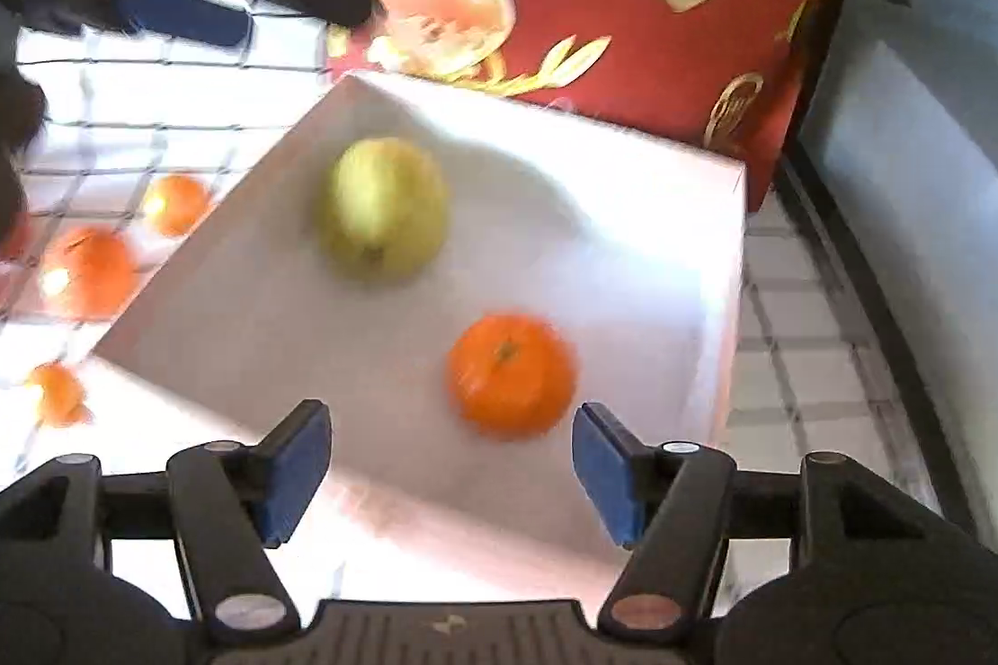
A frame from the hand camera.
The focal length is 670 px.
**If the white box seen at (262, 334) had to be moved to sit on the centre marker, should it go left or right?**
Right.

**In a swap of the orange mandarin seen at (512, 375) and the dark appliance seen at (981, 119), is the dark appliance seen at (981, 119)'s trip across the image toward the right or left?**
Left.

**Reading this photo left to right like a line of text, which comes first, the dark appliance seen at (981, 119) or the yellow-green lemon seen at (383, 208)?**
The yellow-green lemon.

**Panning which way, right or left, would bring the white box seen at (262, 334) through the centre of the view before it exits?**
Left.

